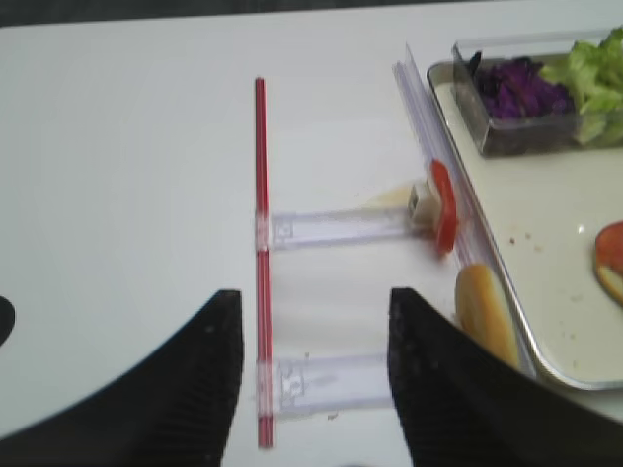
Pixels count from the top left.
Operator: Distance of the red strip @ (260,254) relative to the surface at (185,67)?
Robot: My estimate is 292 mm.
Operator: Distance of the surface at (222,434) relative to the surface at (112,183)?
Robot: My estimate is 412 mm.
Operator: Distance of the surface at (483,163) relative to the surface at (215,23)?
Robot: My estimate is 395 mm.
